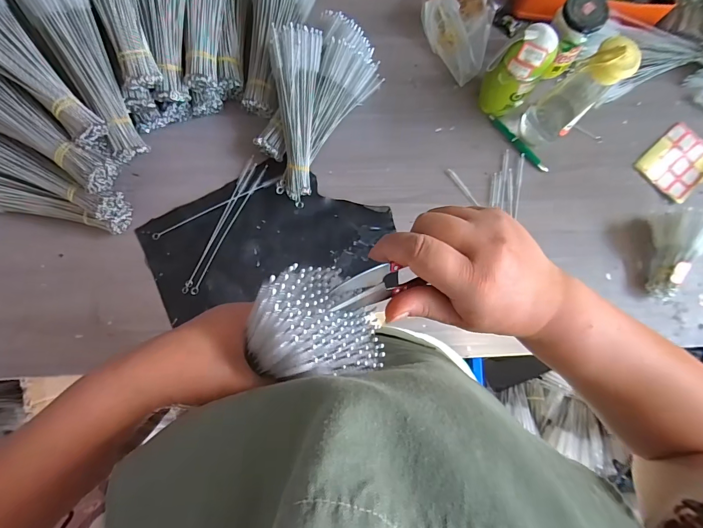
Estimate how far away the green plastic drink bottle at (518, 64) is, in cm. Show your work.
Edges: (551, 27), (483, 112)
Physical size ≈ 16.7 cm
Size in pixels = √((551 − 483)² + (112 − 27)²) = 109 px
Focal length ≈ 370 px
Distance from the camera = focal length × physical size ÷ size in pixels = 370 × 16.7 ÷ 109 = 56.7 cm
